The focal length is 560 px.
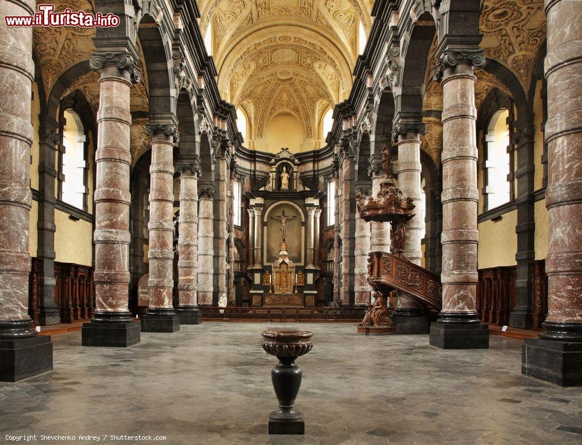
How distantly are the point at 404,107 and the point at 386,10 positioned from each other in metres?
3.71

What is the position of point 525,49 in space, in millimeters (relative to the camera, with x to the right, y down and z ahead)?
(7669, -5659, 18312)

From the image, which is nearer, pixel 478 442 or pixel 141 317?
pixel 478 442

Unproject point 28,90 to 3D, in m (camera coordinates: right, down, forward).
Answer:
(-3.84, -1.94, 8.20)

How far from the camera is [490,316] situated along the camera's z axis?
21.8 meters

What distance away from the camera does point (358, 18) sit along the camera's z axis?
26375mm

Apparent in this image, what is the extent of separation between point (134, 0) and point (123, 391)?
932 centimetres

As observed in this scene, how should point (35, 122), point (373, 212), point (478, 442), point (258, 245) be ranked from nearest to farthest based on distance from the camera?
point (478, 442) < point (373, 212) < point (35, 122) < point (258, 245)

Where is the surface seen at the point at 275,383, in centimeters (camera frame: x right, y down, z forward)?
(-14, 146, 510)

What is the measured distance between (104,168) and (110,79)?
6.41 ft

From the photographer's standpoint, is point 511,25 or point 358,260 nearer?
point 511,25

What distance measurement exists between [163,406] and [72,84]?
17.7m

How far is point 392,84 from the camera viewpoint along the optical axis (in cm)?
1759

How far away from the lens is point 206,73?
22.5 m

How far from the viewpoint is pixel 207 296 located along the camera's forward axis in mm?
25297

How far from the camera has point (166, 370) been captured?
28.3 feet

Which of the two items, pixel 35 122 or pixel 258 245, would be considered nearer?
pixel 35 122

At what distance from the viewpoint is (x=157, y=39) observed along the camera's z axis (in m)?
15.6

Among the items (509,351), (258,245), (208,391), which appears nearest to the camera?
(208,391)

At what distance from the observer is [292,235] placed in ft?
131

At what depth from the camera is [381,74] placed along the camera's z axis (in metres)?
19.5

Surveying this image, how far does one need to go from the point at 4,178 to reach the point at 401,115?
11.5 meters

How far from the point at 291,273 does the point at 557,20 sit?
100 ft
